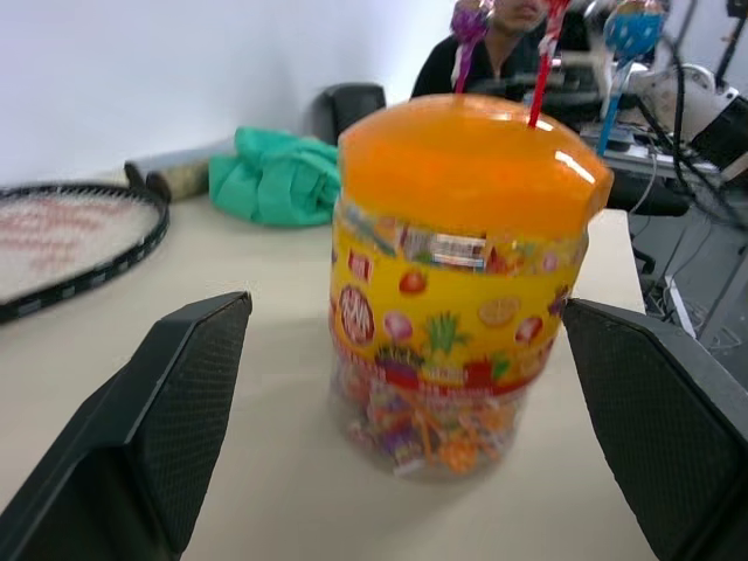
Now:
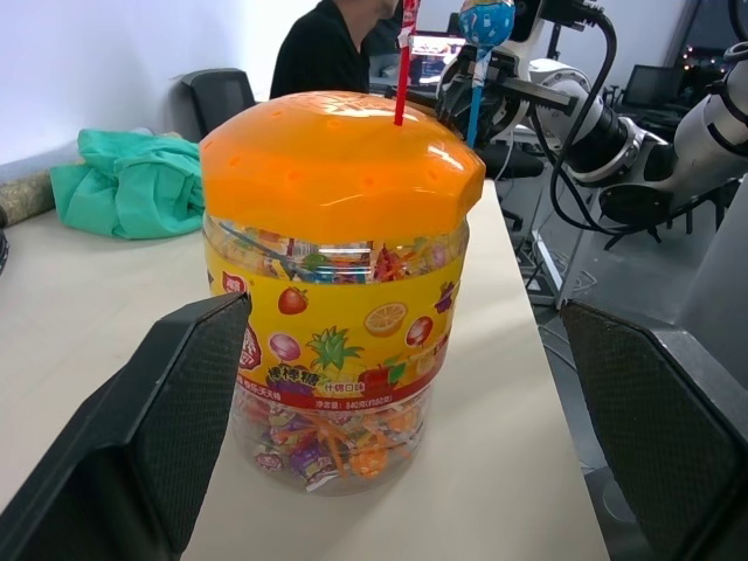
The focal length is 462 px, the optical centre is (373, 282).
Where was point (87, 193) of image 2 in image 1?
[235, 181]
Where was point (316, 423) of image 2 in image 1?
[413, 407]
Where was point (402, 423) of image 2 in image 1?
[495, 423]
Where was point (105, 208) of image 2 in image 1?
[249, 196]
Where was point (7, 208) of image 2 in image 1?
[173, 188]
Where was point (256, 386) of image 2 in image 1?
[364, 362]
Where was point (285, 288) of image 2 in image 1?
[408, 269]
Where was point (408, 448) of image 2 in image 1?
[496, 451]
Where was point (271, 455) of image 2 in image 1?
[364, 432]
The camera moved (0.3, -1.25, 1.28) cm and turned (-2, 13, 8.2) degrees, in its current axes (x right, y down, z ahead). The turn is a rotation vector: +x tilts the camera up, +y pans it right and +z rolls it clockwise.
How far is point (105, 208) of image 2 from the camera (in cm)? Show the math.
Same point in image 1: (249, 196)
Lens distortion: small
With the camera's turn undone = (249, 196) rotated by (2, -13, -8.2) degrees = (112, 199)
Shift in y = 199 - 208 = -9 px, too small to triangulate
Depth ~ 50.7 cm
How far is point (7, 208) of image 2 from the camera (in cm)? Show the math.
Same point in image 1: (173, 188)
Lens distortion: small
With the camera's turn undone = (173, 188) rotated by (2, -13, -8.2) degrees = (15, 199)
Shift in y = 199 - 208 = -9 px, too small to triangulate
Depth ~ 51.1 cm
